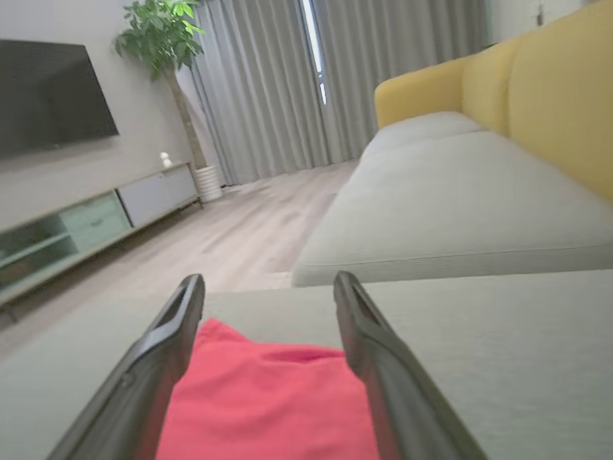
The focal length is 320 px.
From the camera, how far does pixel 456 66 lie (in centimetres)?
242.5

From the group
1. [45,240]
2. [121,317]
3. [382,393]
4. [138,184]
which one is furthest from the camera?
[138,184]

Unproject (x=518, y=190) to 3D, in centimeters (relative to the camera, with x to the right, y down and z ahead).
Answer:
(40.5, -7.3, 67.6)

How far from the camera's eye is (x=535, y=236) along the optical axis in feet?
1.715

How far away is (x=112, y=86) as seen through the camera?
2741 mm

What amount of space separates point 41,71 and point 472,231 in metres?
2.806

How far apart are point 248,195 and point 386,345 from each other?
3331 mm

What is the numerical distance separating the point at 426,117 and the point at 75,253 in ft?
8.031

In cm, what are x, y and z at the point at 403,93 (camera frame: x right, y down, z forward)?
(70.7, -100.3, 257.8)

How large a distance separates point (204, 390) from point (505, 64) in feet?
5.306

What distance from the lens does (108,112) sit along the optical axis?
2.562 meters

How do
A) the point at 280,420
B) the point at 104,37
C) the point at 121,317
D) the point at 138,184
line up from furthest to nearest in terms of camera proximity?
1. the point at 104,37
2. the point at 138,184
3. the point at 121,317
4. the point at 280,420

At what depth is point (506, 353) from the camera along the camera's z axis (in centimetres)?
27.0

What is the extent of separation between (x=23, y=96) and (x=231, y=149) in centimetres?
230.5

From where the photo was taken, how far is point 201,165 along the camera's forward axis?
137.41 inches

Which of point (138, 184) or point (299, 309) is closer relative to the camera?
point (299, 309)

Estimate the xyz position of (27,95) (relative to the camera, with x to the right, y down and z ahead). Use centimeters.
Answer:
(-184.0, -90.4, 195.5)

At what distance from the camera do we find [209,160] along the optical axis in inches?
158.23

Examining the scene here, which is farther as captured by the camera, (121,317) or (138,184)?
(138,184)

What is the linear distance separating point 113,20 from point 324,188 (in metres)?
2.466

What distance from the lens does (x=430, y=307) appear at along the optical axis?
13.95 inches

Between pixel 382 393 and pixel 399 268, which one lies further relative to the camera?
pixel 399 268

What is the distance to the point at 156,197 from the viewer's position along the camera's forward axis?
2610mm
